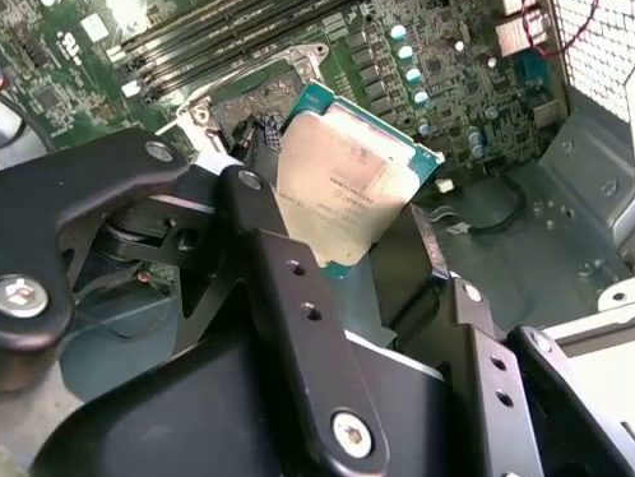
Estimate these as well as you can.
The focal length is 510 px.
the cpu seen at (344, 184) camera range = 0.148 meters
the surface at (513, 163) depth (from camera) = 0.332 meters
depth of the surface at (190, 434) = 0.062 meters
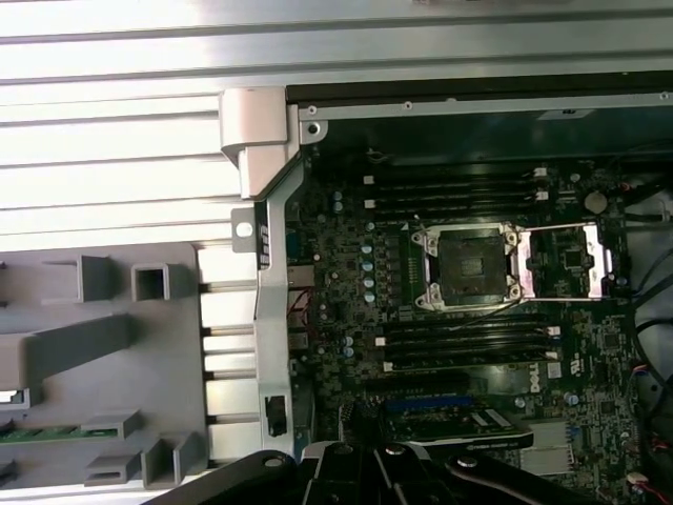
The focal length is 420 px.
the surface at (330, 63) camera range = 0.385 meters
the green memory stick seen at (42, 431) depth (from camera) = 0.354 meters
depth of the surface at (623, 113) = 0.231 meters
